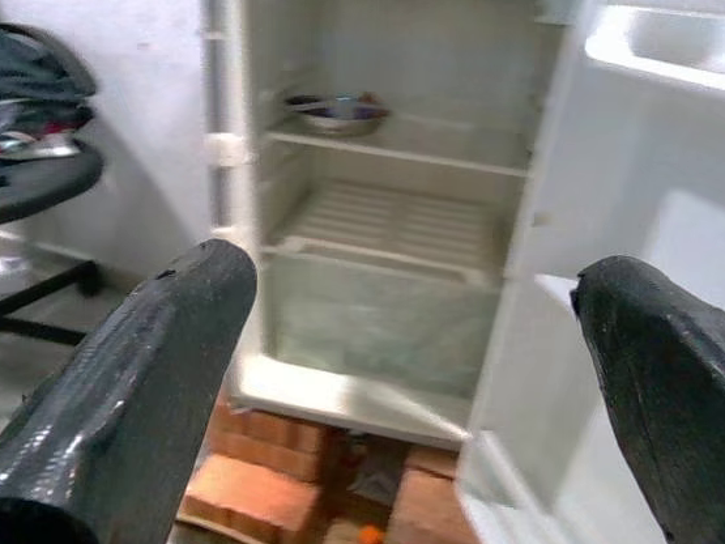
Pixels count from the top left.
Seen from the camera, pixel column 500, row 96 lies at a depth of 89.0 centimetres.
Pixel column 341, row 383 lies at roughly 91.5 centimetres from the camera.
In this image, the depth of pixel column 17, row 55 is roughly 103.1 centimetres.
